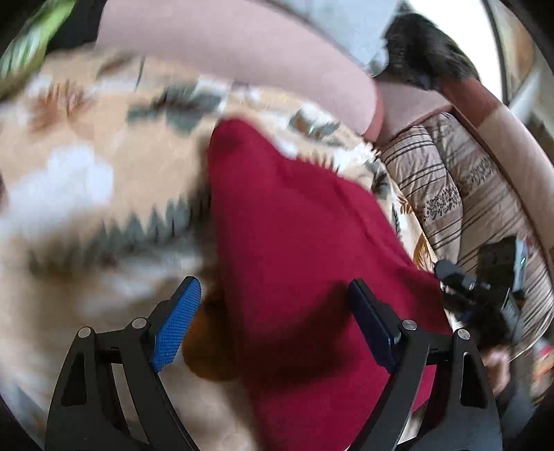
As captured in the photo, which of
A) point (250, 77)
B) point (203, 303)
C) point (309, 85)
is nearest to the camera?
point (203, 303)

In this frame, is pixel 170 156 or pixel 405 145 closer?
pixel 170 156

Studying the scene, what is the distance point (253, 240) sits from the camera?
4.88 inches

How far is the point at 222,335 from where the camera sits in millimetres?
108

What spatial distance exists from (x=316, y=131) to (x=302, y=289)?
1.138 feet

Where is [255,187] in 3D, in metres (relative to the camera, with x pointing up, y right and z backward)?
(0.027, -0.013, -0.145)

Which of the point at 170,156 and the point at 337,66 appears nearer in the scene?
the point at 170,156

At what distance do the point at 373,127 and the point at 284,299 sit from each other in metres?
0.540

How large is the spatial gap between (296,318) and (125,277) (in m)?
0.098

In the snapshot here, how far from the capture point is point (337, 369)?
9.2 centimetres

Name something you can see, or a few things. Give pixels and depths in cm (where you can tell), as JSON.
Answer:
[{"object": "beige leaf-patterned blanket", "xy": [87, 146]}, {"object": "striped brown quilt", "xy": [450, 194], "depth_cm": 41.1}, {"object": "dark red garment", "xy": [305, 243], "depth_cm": 13.1}]

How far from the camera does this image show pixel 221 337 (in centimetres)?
10.7

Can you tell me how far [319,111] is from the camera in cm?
35.7

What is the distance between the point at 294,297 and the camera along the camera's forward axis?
11.1cm

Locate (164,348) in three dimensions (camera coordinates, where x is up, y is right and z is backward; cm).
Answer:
(-4.6, -4.2, -6.3)

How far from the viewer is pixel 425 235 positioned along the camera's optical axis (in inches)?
17.16

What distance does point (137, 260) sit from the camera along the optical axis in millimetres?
106

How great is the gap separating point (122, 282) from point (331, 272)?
4.85 inches
